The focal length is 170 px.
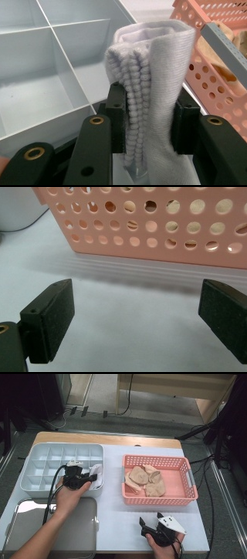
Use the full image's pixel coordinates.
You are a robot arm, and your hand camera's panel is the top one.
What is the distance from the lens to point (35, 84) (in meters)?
0.172

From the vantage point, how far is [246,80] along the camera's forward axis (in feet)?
0.495

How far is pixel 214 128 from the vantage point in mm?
64

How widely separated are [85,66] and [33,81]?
58 millimetres

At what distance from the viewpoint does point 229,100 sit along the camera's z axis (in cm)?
18.7

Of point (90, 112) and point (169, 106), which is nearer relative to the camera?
point (169, 106)

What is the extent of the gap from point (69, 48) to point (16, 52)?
0.048 meters

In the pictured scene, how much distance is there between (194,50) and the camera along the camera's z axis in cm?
20.5

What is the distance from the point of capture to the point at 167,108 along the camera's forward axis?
83mm

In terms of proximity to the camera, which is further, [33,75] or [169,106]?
[33,75]

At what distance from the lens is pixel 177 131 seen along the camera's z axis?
7.9cm

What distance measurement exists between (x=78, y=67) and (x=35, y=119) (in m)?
0.074

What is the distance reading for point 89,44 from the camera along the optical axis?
18.5cm

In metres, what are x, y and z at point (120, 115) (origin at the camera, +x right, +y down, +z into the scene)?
(-0.001, 0.010, 0.074)

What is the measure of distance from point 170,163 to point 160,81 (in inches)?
1.71

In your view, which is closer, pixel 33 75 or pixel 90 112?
pixel 90 112

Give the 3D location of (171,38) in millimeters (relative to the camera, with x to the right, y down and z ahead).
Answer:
(22, -25, 76)
